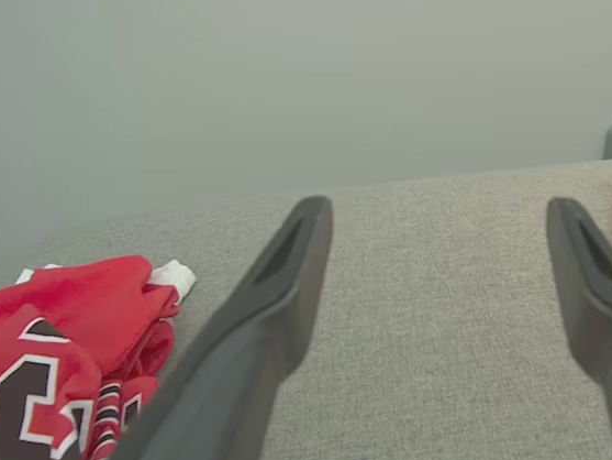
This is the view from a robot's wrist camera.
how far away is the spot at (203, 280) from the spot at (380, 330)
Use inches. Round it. Roughly 5 in.
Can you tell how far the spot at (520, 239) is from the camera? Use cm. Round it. Roughly 32 cm.
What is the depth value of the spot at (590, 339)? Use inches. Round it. Roughly 3 in.
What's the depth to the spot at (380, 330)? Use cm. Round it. Roughly 28 cm.
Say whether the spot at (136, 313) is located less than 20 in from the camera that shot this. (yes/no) Yes.
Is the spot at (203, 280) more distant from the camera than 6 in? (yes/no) Yes.
